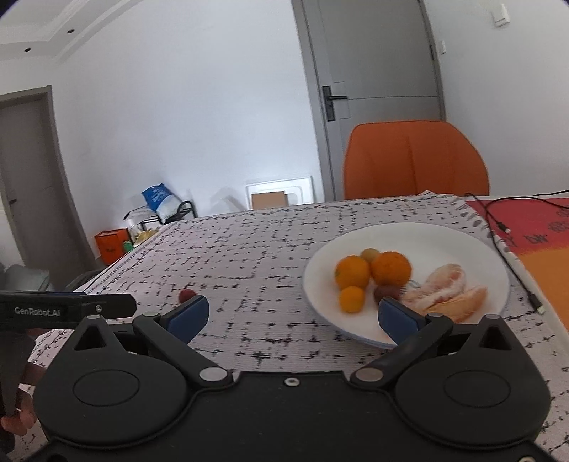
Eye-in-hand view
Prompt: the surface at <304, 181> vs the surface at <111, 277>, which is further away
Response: the surface at <304, 181>

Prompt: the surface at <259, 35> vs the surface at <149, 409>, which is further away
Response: the surface at <259, 35>

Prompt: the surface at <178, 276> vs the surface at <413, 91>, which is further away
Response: the surface at <413, 91>

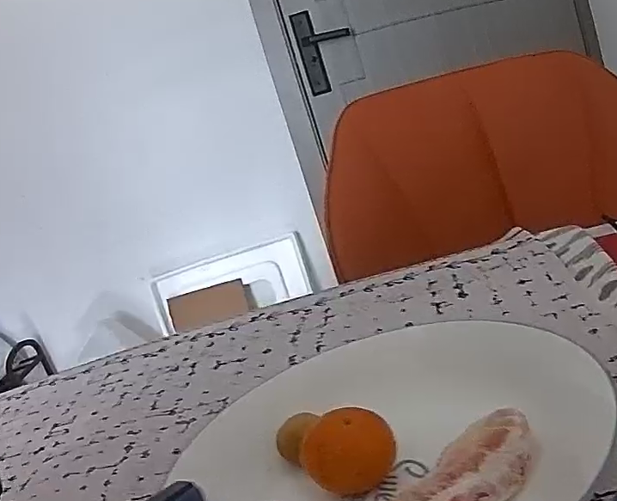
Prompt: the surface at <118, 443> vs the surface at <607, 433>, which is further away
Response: the surface at <118, 443>

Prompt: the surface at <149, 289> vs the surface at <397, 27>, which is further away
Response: the surface at <149, 289>

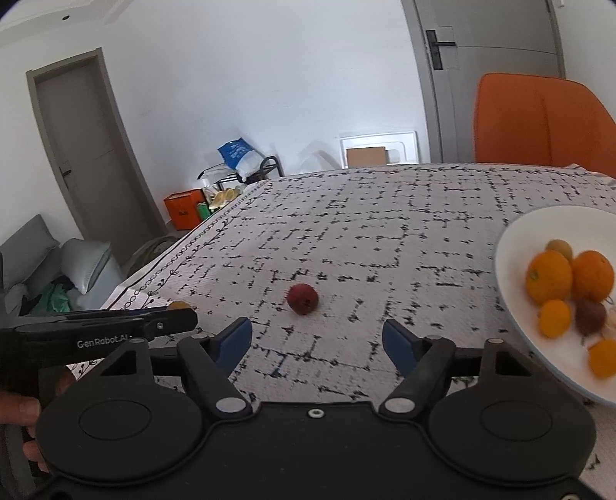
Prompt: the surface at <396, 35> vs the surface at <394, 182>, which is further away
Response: the surface at <396, 35>

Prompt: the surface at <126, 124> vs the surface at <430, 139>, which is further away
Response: the surface at <126, 124>

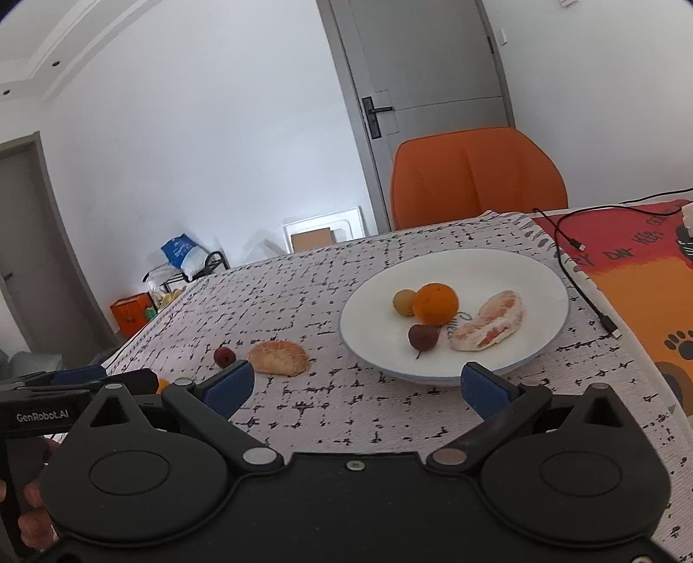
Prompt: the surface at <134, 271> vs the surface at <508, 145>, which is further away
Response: the surface at <134, 271>

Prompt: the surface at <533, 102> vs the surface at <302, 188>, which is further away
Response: the surface at <302, 188>

